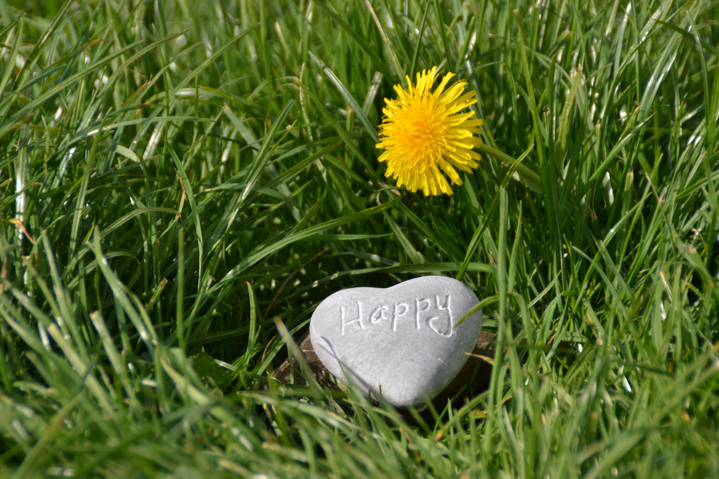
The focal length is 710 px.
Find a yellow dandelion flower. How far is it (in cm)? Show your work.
Pixel: (429, 134)
Edge pixels: (420, 189), (436, 67)
Size in pixels = √((436 - 420)² + (189 - 67)²) = 123 px
Real size ≈ 3.9 cm
Distance from the camera = focal length · real size / size in pixels = 710 · 3.9 / 123 = 22.5 cm
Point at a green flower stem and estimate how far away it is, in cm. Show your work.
Pixel: (511, 162)
Edge pixels: (482, 144), (541, 183)
Size in pixels = √((541 - 482)² + (183 - 144)²) = 71 px
Real size ≈ 2.3 cm
Distance from the camera = focal length · real size / size in pixels = 710 · 2.3 / 71 = 23.0 cm
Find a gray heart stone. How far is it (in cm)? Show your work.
Pixel: (397, 337)
Edge pixels: (313, 345), (481, 327)
Size in pixels = √((481 - 313)² + (345 - 327)²) = 169 px
Real size ≈ 5.3 cm
Distance from the camera = focal length · real size / size in pixels = 710 · 5.3 / 169 = 22.3 cm
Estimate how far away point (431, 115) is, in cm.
22.1
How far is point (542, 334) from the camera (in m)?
0.23
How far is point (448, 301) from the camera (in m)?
0.23
